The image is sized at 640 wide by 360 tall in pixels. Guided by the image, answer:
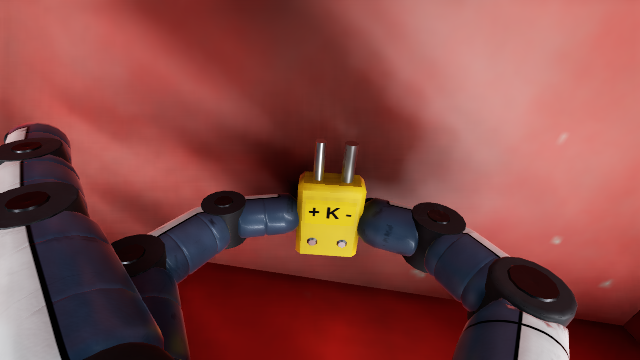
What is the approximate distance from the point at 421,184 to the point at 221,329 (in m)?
0.116

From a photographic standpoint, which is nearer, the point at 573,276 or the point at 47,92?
the point at 47,92

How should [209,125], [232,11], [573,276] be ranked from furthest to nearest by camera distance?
[573,276] > [209,125] > [232,11]

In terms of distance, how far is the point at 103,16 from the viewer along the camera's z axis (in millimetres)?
109

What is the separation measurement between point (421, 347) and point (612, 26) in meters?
0.153

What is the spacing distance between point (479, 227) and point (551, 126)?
56 mm

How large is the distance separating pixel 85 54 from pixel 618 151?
0.222 meters

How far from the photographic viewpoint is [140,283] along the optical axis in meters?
0.075

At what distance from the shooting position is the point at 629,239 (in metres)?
0.148

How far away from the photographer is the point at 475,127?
0.403ft

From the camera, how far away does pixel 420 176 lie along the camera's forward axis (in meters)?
0.136

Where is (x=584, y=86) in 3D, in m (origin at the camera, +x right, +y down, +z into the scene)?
(0.101, -0.036, 0.113)

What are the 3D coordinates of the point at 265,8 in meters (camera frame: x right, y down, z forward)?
(-0.019, -0.061, 0.105)

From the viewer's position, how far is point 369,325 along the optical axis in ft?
0.503

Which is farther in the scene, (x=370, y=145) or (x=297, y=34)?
(x=370, y=145)

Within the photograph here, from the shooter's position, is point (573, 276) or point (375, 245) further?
point (573, 276)

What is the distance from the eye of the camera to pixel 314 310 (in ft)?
0.510

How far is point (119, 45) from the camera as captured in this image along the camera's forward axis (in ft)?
0.373

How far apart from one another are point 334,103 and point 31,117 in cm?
13.4

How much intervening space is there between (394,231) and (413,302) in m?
0.086

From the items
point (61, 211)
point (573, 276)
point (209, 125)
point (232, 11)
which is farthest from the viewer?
point (573, 276)

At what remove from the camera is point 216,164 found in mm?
138

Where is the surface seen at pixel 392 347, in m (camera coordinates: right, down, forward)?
(0.036, 0.082, 0.145)
